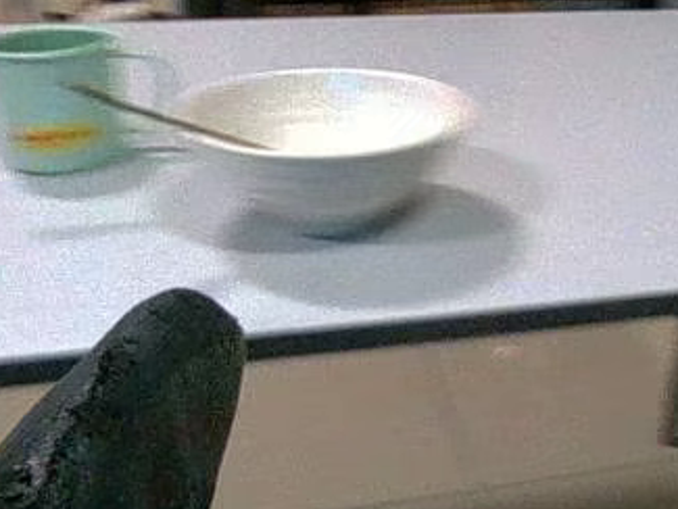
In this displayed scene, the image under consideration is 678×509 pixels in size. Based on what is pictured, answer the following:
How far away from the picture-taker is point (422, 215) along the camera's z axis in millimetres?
468

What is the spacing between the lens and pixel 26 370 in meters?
0.366

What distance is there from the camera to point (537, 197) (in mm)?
485

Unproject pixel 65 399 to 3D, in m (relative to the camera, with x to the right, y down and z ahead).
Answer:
(-0.021, 0.012, 0.072)

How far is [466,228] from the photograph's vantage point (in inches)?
17.87

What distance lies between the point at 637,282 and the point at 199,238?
0.731ft

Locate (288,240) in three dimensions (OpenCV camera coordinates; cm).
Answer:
(-2.4, -0.7, 44.8)

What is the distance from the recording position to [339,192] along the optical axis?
0.415 m

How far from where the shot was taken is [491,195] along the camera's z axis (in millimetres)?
490

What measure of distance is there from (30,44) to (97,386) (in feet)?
1.735

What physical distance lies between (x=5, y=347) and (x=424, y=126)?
23.3 centimetres

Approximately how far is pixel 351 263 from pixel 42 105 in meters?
0.212

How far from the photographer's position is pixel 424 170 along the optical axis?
0.435m

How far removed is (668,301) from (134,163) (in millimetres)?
325

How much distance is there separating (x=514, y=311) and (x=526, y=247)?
0.058 meters

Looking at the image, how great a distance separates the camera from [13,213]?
1.584 feet

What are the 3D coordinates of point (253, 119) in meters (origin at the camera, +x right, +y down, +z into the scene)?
(-0.046, -0.075, 0.488)

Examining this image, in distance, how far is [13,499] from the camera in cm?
6.7
